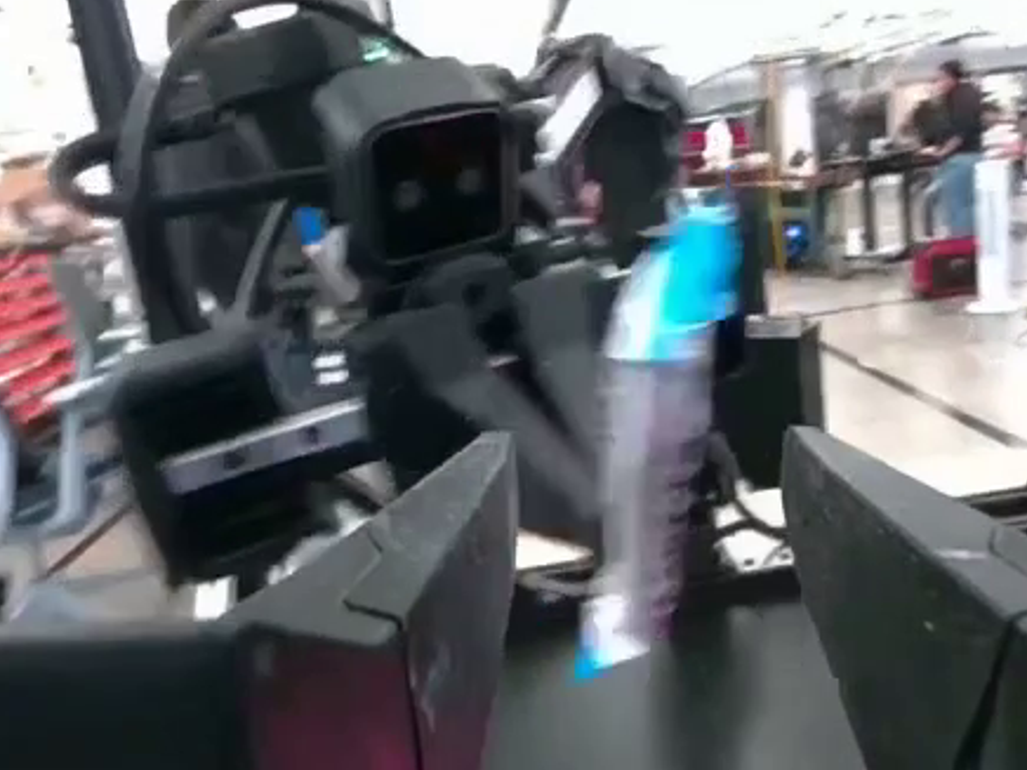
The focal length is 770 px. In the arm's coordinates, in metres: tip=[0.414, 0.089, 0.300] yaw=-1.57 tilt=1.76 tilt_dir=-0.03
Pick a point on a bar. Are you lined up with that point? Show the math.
Bar: pixel (644, 417)
Going straight down, the gripper lands at: (645, 472)
Offset right in the image ≈ 0.001 m
Offset up in the image ≈ 0.004 m
Image right, in the arm's axes = (cos(yaw), sin(yaw)) = (cos(-1.57), sin(-1.57)) = (0.001, -1.000)
Image up, in the arm's axes = (-sin(yaw), cos(yaw)) = (1.000, 0.001)
Move = offset right × image right + offset up × image up = 0.001 × (0.001, -1.000) + 0.004 × (1.000, 0.001) = (0.004, -0.001) m
Goal = tip + move = (0.414, 0.089) + (0.004, -0.001) = (0.418, 0.088) m
Length of the move = √(0.004² + (-0.001)²) = 0.004 m
Lined up (within 0.02 m)? 0.004 < 0.02, so yes
